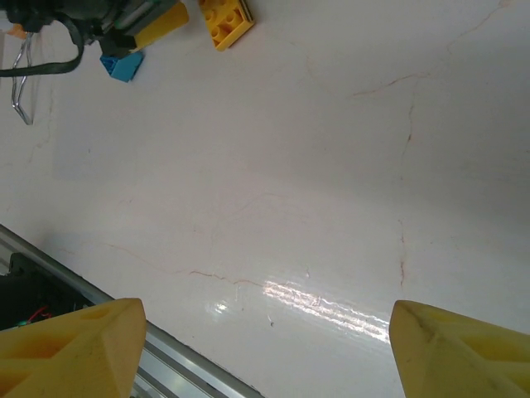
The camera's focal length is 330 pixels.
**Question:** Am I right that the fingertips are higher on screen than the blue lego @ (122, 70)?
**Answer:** No.

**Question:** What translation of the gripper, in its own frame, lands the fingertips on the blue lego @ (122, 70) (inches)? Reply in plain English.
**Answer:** The hand-frame displacement from the fingertips to the blue lego @ (122, 70) is 5.6 inches to the left, 1.7 inches up and 10.6 inches forward.

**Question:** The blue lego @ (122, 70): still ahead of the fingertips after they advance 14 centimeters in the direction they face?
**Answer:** Yes

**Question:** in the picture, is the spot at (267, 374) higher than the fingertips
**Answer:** No.

